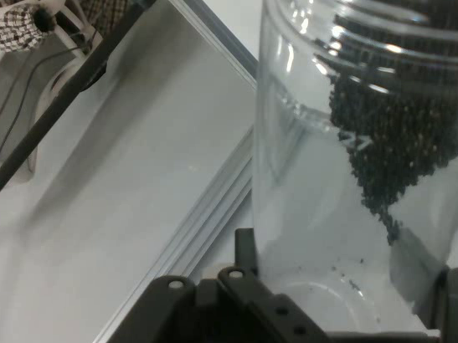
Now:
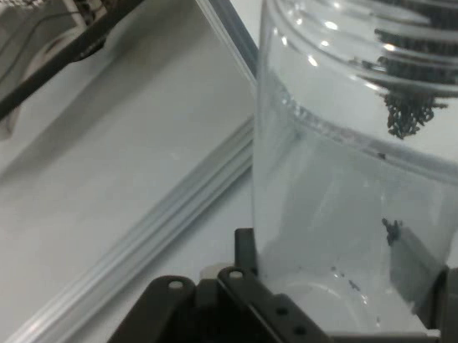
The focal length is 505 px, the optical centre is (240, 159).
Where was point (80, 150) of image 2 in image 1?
[101, 177]
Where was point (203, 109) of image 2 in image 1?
[211, 116]
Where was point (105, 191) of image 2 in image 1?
[132, 215]
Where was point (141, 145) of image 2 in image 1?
[158, 163]
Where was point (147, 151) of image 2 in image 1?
[165, 168]
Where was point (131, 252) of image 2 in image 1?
[166, 271]
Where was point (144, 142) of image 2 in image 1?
[160, 159]
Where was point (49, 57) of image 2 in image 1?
[55, 92]
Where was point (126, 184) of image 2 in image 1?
[151, 204]
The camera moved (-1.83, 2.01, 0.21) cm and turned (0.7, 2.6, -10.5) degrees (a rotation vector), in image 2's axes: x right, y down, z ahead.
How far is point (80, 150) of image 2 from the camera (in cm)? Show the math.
In image 1: (101, 177)
Lens distortion: small
Corrected for the turn = (101, 177) rotated by (-0.7, -2.6, 10.5) degrees = (75, 155)
Parallax in x = 75 − 80 = -5 px, too small to triangulate
Depth ≈ 157.6 cm
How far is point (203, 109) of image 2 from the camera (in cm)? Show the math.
In image 1: (211, 116)
Lens distortion: small
Corrected for the turn = (211, 116) rotated by (-0.7, -2.6, 10.5) degrees = (196, 115)
Parallax in x = 196 − 203 = -7 px, too small to triangulate
Depth ≈ 142.0 cm
